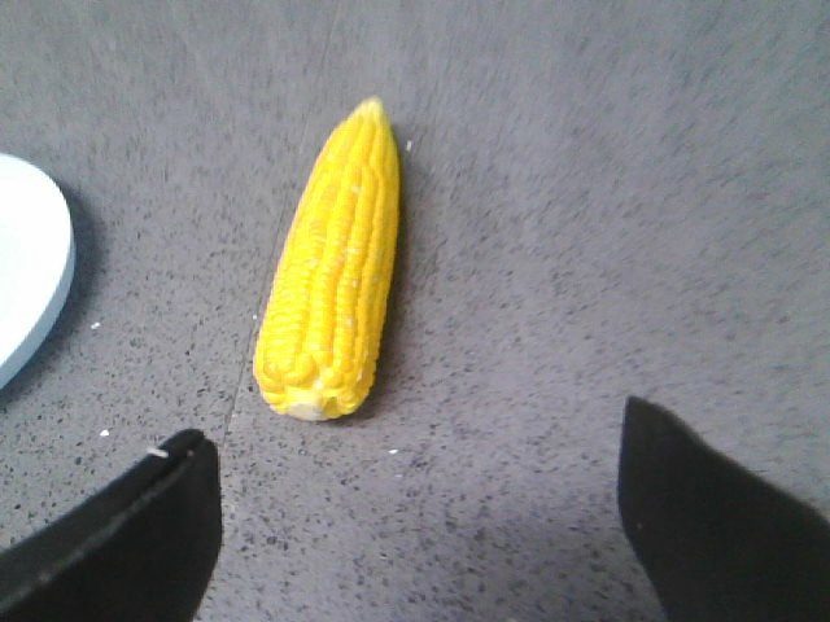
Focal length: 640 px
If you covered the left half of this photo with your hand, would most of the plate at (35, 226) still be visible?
No
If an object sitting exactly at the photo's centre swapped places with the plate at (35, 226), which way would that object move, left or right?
Left
